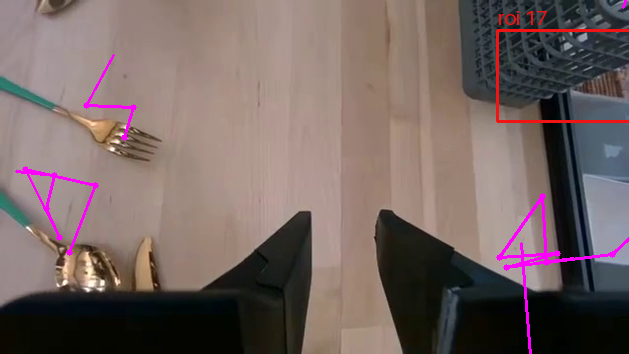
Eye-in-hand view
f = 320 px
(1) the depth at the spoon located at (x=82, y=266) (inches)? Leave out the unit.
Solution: 8.0
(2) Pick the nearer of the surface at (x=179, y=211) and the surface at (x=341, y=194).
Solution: surface at (x=179, y=211)
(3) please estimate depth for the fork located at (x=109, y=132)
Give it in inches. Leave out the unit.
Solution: 9.0
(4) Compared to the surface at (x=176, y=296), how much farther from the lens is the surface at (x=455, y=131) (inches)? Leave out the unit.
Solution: 11.2
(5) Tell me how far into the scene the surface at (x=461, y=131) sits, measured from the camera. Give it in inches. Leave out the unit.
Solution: 12.7
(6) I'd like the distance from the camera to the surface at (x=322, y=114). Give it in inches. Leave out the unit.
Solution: 11.1
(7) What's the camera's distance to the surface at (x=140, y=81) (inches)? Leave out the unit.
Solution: 9.6
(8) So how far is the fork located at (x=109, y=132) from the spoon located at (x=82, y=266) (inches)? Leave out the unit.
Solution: 3.7
